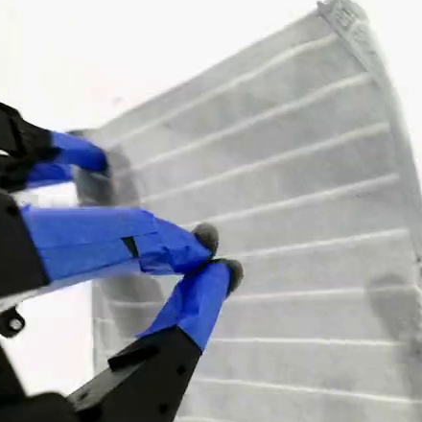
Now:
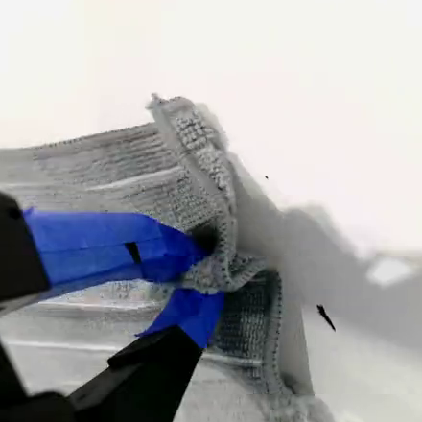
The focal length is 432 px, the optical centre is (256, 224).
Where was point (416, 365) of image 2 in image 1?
out of view
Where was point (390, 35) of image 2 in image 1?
out of view
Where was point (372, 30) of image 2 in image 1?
out of view
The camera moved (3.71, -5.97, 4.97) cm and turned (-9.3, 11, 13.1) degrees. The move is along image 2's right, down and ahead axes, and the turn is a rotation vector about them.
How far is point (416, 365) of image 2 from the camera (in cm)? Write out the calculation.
Match in image 1: out of view, so can't triangulate
Depth by eye ≈ 14.4 cm
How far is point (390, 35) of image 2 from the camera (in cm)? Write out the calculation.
Match in image 1: out of view, so can't triangulate
Depth by eye ≈ 12.6 cm
